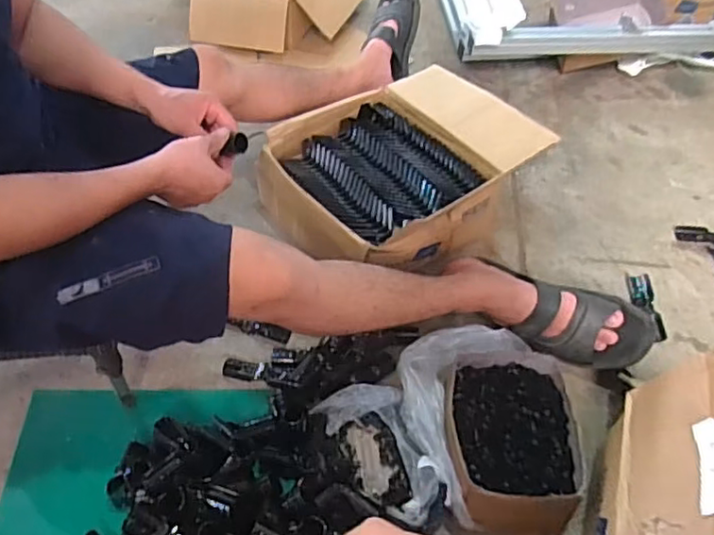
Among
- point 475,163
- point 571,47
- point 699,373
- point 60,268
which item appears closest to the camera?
point 60,268

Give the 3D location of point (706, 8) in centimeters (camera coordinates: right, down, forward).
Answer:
(78.0, -59.4, 154.7)

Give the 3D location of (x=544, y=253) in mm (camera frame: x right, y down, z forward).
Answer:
(314, -27, 1147)

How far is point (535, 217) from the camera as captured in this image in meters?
1.181

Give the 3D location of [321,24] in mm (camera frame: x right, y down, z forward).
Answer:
(-87, -587, 1480)

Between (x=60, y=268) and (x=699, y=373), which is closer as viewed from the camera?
(x=60, y=268)

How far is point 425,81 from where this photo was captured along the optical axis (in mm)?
1215

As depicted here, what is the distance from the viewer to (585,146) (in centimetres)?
132.7

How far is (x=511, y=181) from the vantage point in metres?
1.249

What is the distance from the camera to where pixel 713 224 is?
1204 millimetres

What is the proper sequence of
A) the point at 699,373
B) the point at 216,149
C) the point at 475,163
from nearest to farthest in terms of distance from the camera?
the point at 699,373
the point at 216,149
the point at 475,163

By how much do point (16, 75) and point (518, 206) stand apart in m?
0.866

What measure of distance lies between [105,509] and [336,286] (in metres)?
0.424

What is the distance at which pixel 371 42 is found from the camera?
1.311 m

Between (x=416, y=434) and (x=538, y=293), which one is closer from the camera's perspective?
(x=416, y=434)

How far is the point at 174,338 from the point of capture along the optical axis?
70.8 cm

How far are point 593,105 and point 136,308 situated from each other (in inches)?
43.74

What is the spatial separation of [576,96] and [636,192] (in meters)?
0.295

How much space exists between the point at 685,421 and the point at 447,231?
418 millimetres

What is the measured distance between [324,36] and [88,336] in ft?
3.500

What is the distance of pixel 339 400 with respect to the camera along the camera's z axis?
89.4cm

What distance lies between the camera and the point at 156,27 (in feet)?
5.364

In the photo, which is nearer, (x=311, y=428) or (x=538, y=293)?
(x=311, y=428)
